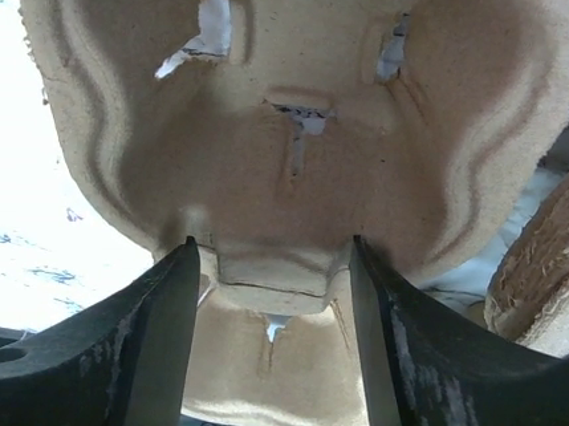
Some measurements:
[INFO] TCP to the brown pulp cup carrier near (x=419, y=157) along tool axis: 0.9 cm
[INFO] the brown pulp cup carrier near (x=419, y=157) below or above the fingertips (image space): above
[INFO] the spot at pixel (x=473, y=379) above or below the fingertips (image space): below
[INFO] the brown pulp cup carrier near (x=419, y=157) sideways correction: 3.8 cm right
